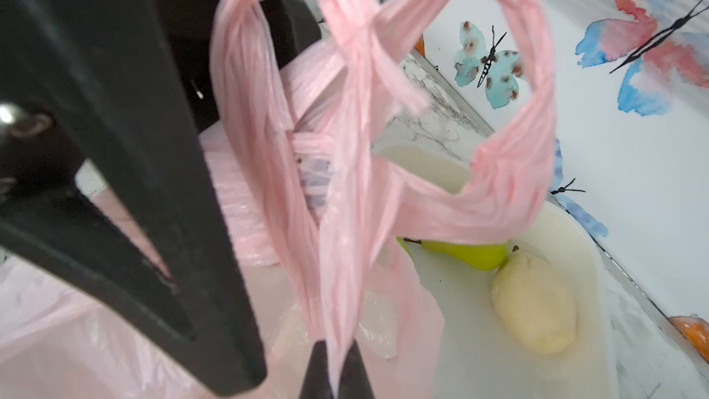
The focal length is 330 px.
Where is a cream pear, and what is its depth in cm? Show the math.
Pixel: (533, 309)
Endpoints: (511, 335), (564, 273)
Size in the image = √((564 − 511)² + (335 − 273)²) = 82 px
Real size ≈ 7.2 cm
Depth = focal length × real size ÷ size in the image = 330 × 7.2 ÷ 82 = 29.0 cm
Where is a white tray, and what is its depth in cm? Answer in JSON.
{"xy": [513, 389], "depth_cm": 30.4}
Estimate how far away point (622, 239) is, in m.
0.409
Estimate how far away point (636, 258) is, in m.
0.401
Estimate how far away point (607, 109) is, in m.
0.388
